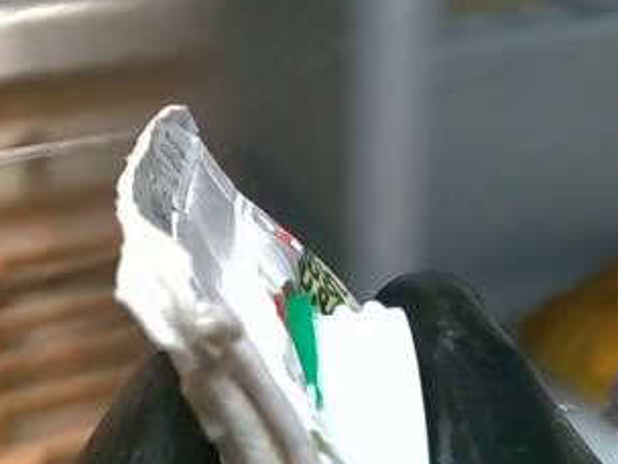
How far away from the viewer does the spot at (21, 7) sit? Reply in plain English.

About 502 mm from the camera.

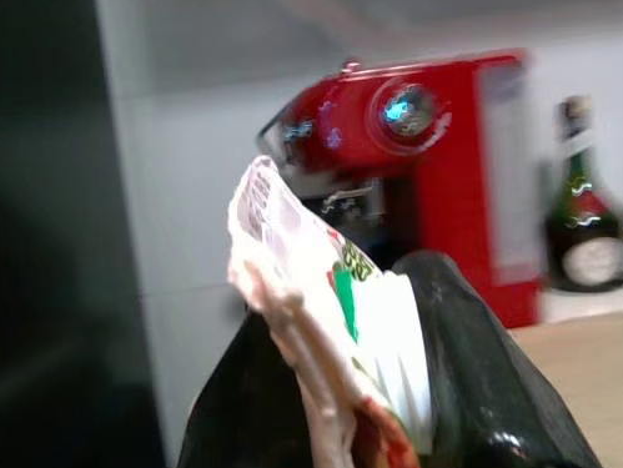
How far away from the viewer does the spot at (338, 201) sit? Reply in plain English.

About 520 mm from the camera.

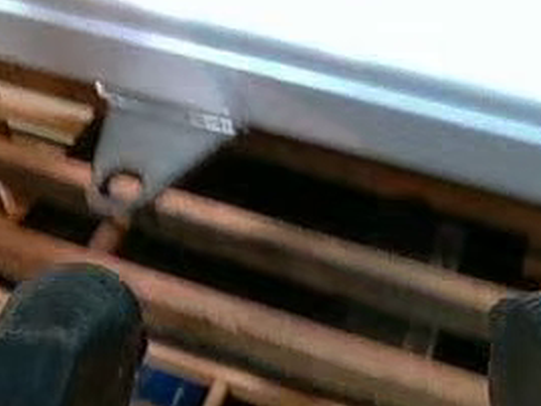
How far away from the viewer does the wooden rack @ (269, 348) sit? Reply in plain English.

About 207 mm from the camera.

